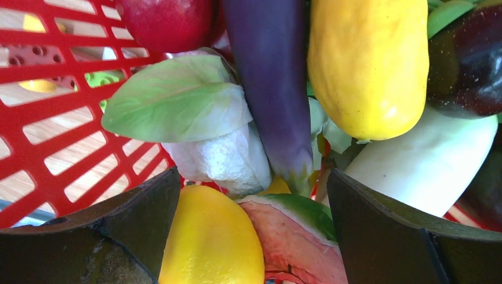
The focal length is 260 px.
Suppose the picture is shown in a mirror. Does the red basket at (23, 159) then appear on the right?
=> yes
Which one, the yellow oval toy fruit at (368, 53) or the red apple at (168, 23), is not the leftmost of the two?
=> the yellow oval toy fruit
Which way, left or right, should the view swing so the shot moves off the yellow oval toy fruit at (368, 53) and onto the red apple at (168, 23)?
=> left
